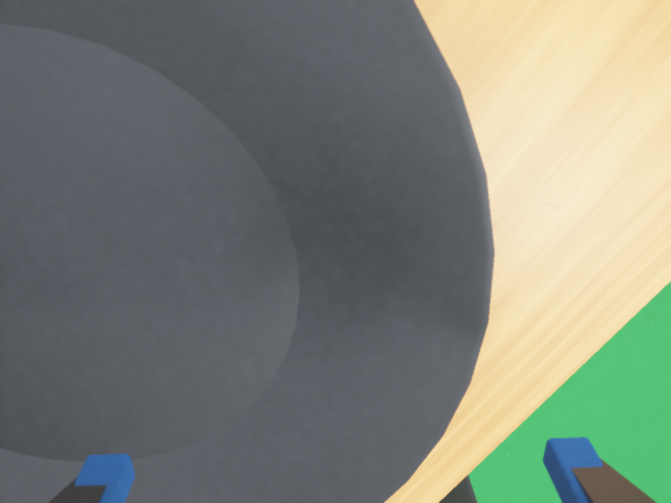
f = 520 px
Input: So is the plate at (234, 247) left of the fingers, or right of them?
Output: left
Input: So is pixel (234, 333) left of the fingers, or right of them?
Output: left
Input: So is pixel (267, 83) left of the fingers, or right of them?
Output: left
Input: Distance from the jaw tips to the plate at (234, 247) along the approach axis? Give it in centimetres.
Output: 5.1
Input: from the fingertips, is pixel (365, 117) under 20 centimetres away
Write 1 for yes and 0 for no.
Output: 1
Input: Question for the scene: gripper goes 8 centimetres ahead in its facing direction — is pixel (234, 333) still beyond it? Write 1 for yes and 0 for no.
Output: 0
